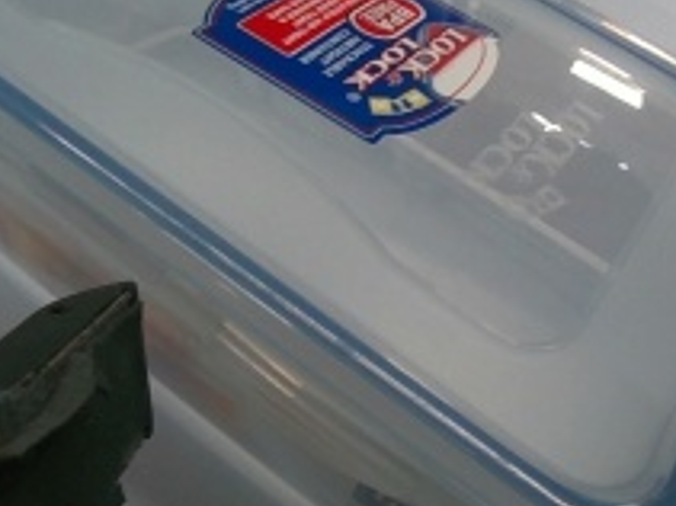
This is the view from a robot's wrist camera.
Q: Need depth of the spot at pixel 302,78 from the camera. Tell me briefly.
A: 134 millimeters from the camera.
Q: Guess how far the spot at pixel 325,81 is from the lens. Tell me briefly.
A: Looks like 134 millimeters.
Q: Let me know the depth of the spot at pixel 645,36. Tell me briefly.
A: Estimated at 297 millimeters.
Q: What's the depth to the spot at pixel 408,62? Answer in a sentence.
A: It's 142 millimeters away.
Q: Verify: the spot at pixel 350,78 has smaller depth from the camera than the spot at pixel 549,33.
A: Yep
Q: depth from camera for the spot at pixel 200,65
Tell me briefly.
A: About 132 millimeters.
